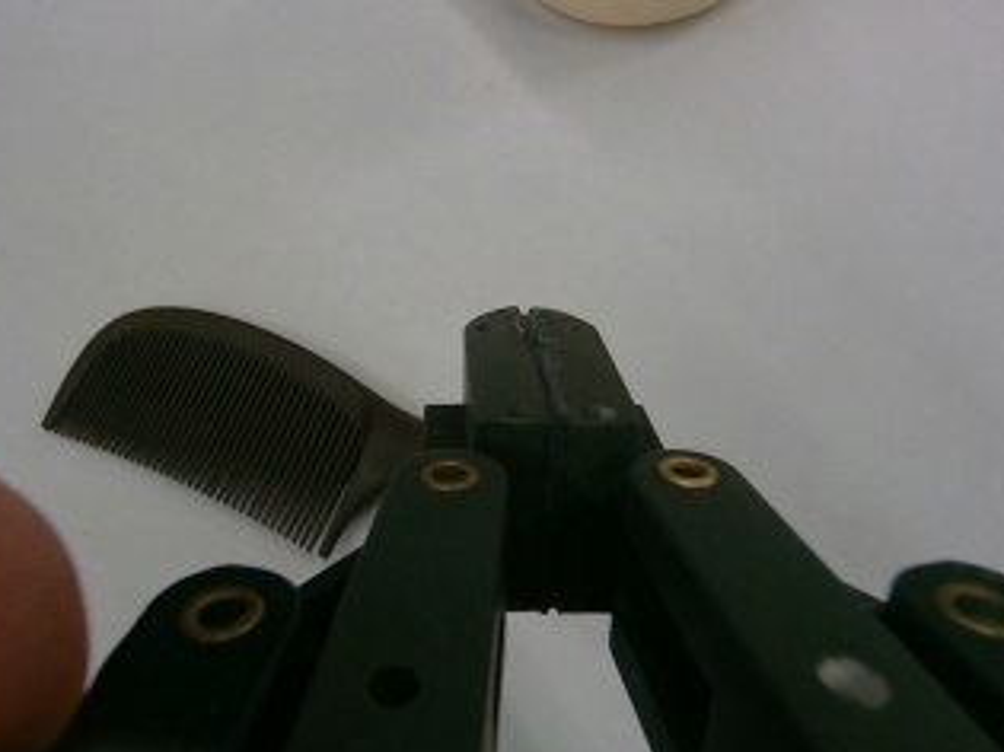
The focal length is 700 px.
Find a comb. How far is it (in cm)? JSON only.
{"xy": [192, 393], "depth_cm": 20.9}
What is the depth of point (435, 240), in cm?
22.8
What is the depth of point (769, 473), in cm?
18.7
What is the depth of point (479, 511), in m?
0.069
